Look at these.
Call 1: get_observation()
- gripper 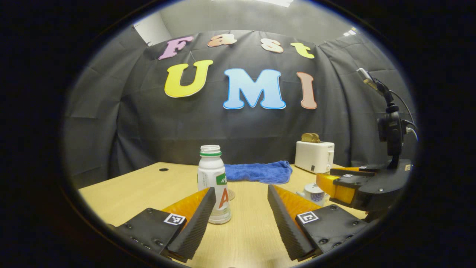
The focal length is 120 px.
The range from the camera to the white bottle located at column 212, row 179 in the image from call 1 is 7.8 inches.
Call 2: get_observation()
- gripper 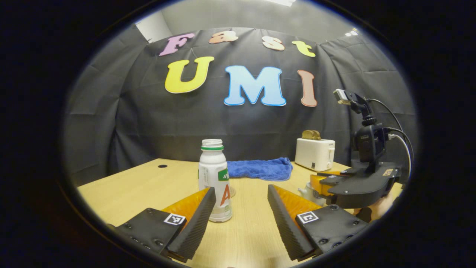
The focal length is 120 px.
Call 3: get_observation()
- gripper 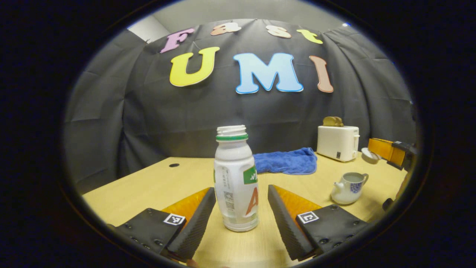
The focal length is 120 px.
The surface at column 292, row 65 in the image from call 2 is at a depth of 26.4 inches.
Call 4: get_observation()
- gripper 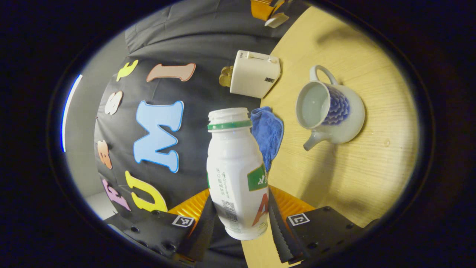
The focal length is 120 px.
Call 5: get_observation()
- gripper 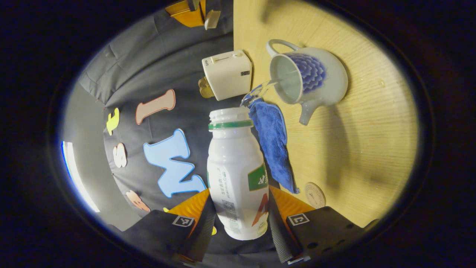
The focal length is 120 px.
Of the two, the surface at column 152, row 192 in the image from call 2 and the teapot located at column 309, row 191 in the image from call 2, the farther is the surface at column 152, row 192 in the image from call 2.
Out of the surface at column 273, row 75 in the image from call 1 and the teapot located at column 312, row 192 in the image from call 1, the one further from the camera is the surface at column 273, row 75 in the image from call 1.
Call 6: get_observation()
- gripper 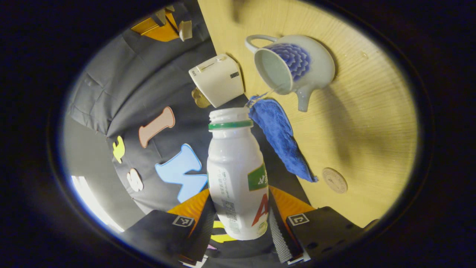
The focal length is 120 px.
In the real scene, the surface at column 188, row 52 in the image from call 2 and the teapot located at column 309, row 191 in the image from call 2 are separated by 43.4 inches, point to point.
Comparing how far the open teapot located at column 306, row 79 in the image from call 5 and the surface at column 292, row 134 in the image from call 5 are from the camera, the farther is the surface at column 292, row 134 in the image from call 5.
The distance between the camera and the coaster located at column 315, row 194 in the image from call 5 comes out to 8.3 inches.
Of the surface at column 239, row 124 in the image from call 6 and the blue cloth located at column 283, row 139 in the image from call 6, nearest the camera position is the surface at column 239, row 124 in the image from call 6.
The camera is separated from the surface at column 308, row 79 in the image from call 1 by 27.3 inches.
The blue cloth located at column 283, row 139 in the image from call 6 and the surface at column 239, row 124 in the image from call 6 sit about 12.1 inches from each other.
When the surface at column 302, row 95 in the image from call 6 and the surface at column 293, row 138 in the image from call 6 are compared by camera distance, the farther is the surface at column 293, row 138 in the image from call 6.
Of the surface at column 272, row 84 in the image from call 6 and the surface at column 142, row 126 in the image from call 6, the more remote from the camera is the surface at column 142, row 126 in the image from call 6.
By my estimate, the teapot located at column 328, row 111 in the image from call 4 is 2.8 inches from the camera.
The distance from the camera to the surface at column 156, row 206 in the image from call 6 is 21.4 inches.
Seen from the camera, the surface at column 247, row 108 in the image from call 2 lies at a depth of 26.0 inches.
